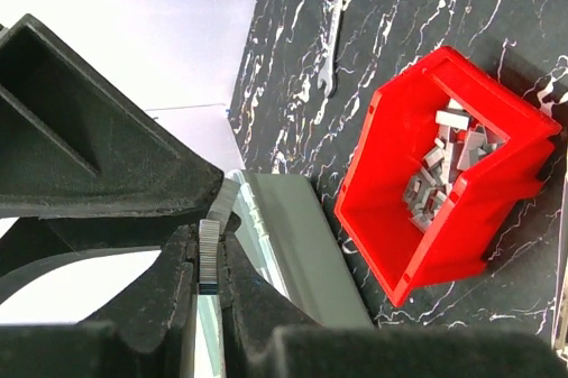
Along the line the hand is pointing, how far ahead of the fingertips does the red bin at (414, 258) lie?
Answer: 4.4 in
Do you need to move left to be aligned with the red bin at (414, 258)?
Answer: No
